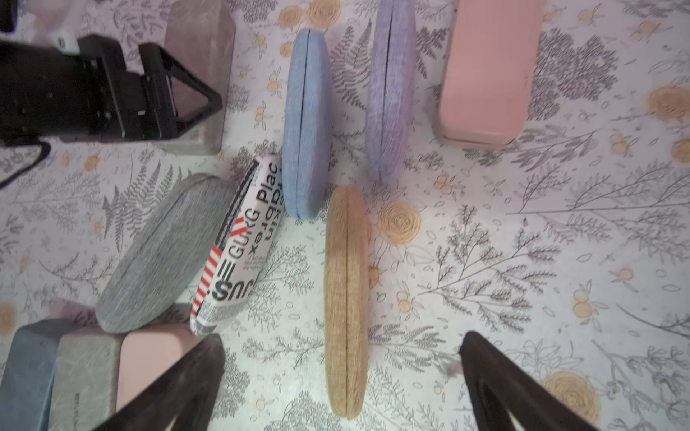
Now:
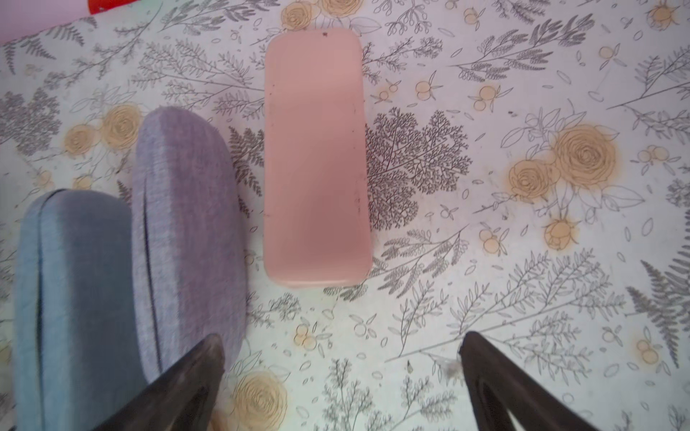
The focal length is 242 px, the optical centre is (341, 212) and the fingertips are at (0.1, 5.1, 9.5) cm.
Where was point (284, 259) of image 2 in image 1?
[454, 110]
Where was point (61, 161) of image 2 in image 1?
[274, 30]
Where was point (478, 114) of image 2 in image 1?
[633, 43]
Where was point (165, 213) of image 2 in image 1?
[402, 44]
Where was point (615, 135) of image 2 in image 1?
out of view
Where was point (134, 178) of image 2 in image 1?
[381, 20]
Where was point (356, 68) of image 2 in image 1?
out of view
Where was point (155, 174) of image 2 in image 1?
[399, 17]
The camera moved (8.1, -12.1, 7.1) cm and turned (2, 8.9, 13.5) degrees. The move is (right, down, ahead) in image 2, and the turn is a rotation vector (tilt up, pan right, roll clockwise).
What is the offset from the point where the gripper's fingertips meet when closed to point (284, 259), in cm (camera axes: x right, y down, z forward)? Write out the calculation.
Match in image 1: (454, 110)
Lens distortion: small, but non-square pixels can throw off triangulation
Estimated depth ~ 15.0 cm
Right of the camera ~ -3.5 cm
Down from the camera ~ 2.7 cm
From the fingertips = (right, down, depth) - fingertips = (-3.5, 2.7, 15.0) - (0.1, 5.1, 9.5) = (-3.6, -2.4, 5.5) cm
Between the fingers? no
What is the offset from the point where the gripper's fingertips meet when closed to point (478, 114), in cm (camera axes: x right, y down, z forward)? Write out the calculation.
Match in image 1: (633, 43)
Lens distortion: small
Without the rotation = (633, 43) rotated by (-2, -8.9, -13.5) degrees = (513, 28)
Shift in y = 28 - 114 = -86 px
Pixels from centre = 28 - 212 = -184 px
Depth = (focal length * move down - pixels from centre * move ahead) / shift = (242 * (-12.1) - (-184) * 7.1) / (-86) = (-2928.2 - (-1306.4)) / (-86) = -1621.8 / (-86) = 18.9 cm
Right of the camera ~ 10.8 cm
Down from the camera ~ -7.2 cm
From the fingertips = (right, down, depth) - fingertips = (10.8, -7.2, 18.9) - (0.1, 5.1, 9.5) = (10.7, -12.3, 9.4) cm
Between the fingers? no
